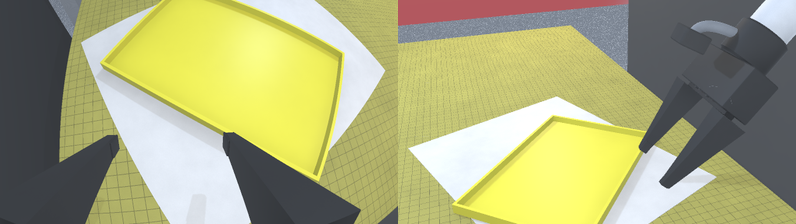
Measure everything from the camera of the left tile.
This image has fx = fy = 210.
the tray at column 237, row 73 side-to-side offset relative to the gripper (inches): right: 3.1
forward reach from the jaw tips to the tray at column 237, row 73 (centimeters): 8.9
